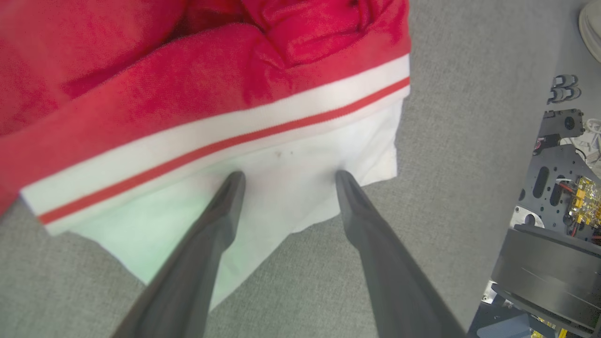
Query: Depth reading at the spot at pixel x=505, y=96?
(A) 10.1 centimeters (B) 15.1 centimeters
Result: B
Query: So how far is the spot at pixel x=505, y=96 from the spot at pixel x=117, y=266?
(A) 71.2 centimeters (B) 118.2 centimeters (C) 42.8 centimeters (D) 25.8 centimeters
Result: D
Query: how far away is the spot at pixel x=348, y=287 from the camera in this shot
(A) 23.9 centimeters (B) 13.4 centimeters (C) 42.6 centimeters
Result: B
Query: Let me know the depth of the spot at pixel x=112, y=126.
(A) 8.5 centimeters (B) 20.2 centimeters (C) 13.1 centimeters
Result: A
